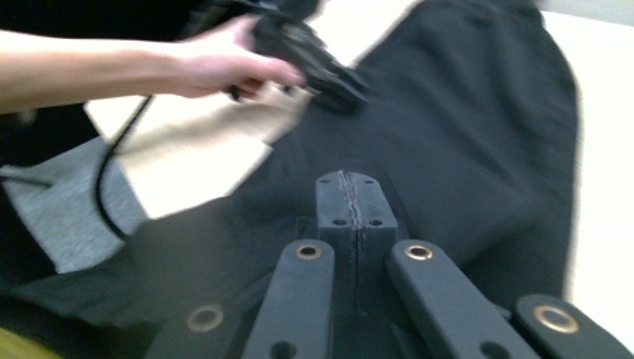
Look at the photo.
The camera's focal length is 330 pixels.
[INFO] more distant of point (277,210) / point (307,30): point (307,30)
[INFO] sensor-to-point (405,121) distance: 34.2 centimetres
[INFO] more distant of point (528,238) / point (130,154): point (130,154)
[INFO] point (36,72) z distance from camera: 28.8 centimetres
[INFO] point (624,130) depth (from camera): 31.2 centimetres
